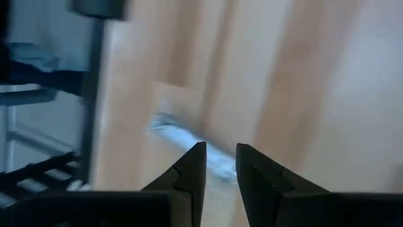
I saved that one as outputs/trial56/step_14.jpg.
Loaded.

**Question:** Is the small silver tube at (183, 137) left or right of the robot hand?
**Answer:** left

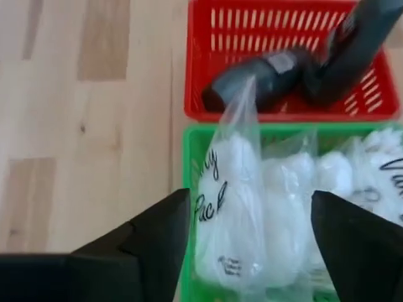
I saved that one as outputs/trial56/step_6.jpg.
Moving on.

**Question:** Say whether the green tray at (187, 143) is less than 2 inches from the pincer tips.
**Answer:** Nope

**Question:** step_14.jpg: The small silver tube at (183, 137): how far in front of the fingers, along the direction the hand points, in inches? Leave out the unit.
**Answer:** 2.1

